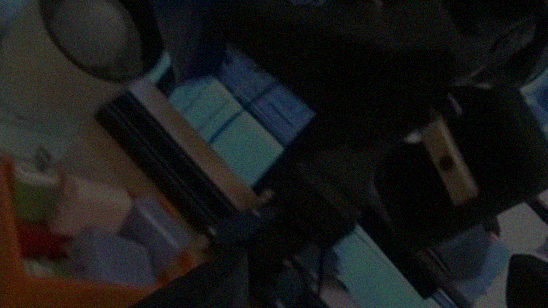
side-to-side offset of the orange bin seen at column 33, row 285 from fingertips 19.5 centimetres to the left, more or less.
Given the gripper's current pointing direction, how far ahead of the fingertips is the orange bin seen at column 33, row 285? Approximately 20.3 centimetres.
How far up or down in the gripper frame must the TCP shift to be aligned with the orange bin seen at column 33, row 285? That's 12.4 centimetres down, gripper frame.
